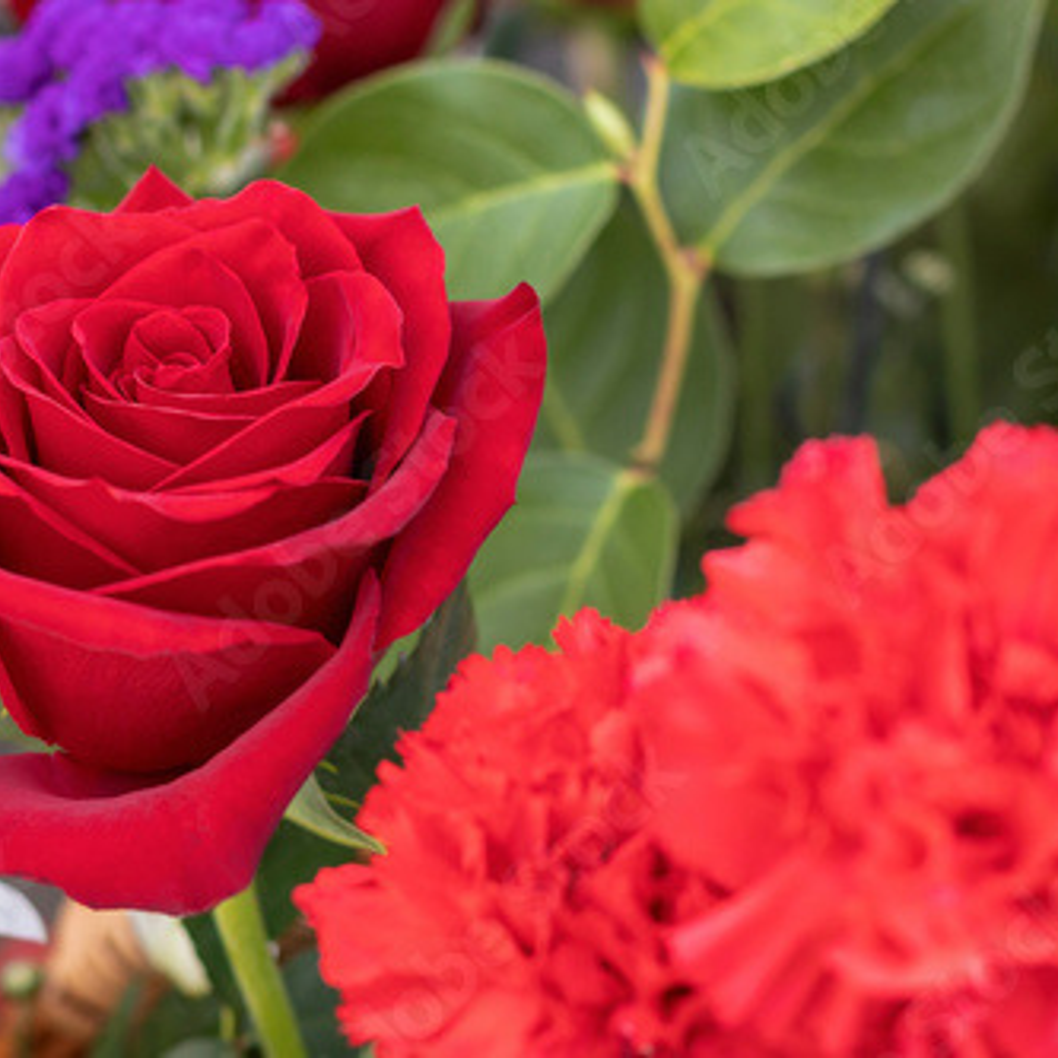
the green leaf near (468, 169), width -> 3.0 centimetres
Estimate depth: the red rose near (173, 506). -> 21.5 centimetres
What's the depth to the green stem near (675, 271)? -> 33.0 centimetres
